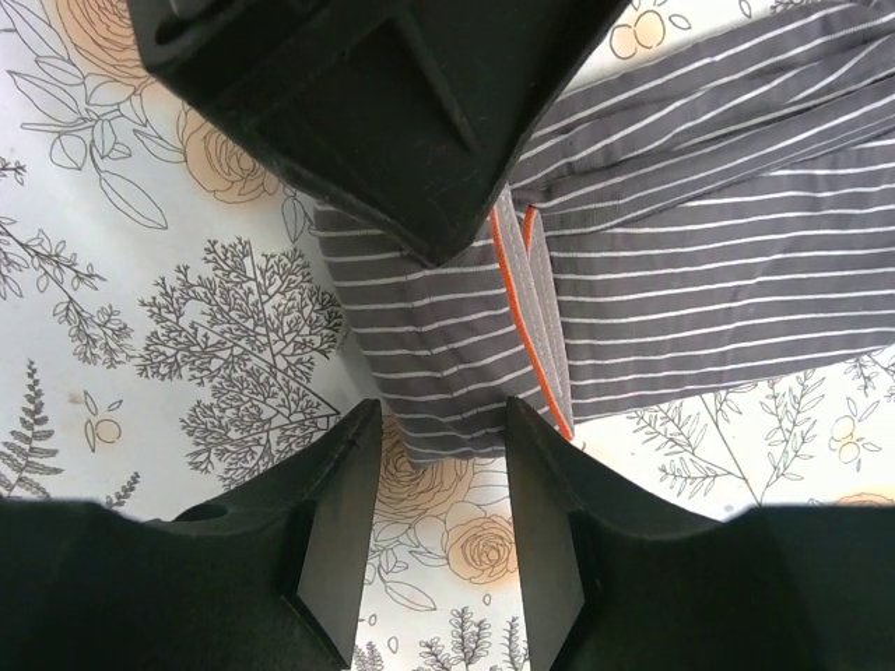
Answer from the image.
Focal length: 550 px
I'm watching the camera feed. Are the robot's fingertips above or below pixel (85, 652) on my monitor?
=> Above
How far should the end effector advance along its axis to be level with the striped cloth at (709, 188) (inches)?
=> 2.3 inches
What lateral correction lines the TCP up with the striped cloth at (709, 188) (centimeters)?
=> Right: 7.9 centimeters
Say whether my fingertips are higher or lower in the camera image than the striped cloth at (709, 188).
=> Lower
